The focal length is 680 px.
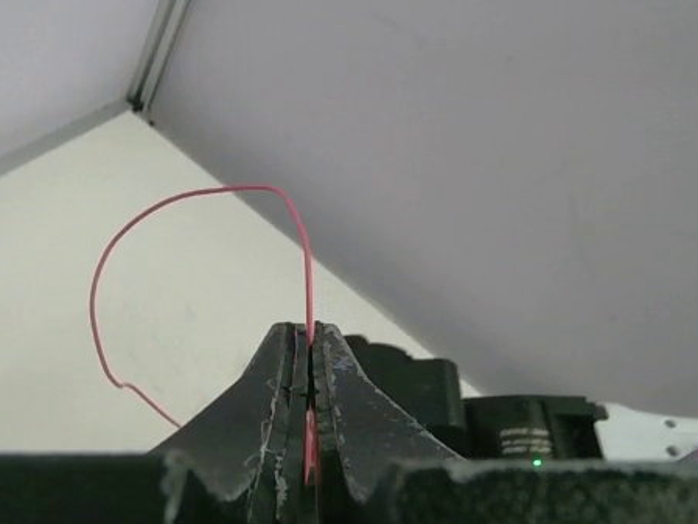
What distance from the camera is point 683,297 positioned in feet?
2.493

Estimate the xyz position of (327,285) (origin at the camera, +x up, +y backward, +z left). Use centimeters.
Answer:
(-3.0, -86.2, 2.9)

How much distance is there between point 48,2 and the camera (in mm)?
634

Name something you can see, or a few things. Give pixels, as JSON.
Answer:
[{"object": "hair-fine pinkish-red cable", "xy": [226, 190]}]

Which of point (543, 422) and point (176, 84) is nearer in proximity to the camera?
point (543, 422)

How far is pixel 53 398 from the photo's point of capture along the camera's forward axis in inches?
23.49

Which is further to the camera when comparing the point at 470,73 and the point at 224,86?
the point at 224,86

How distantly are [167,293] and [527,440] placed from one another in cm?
49.3

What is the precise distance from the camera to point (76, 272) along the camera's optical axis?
0.690 m

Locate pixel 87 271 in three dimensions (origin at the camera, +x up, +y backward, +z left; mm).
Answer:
(-10, -699, 276)

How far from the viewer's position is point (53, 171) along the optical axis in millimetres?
759

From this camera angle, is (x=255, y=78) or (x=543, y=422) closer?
(x=543, y=422)

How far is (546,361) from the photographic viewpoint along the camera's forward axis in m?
0.881

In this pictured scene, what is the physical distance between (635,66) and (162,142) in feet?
1.861

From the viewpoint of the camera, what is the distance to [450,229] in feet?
2.749

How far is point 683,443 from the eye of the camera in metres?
0.333

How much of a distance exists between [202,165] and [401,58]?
0.348m

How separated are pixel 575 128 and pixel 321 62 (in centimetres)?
29.8
